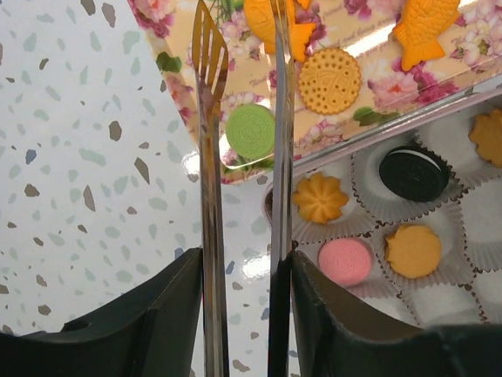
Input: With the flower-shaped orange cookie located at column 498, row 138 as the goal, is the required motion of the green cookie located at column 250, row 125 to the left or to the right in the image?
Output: right
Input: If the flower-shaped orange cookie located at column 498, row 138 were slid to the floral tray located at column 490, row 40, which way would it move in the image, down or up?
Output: up
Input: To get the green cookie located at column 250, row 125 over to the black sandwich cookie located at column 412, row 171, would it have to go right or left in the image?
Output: right
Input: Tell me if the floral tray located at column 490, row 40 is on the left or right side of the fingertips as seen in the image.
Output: right
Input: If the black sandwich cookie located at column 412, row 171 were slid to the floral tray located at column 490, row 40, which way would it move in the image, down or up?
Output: up
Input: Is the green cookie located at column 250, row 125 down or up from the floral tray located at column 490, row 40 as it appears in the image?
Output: down
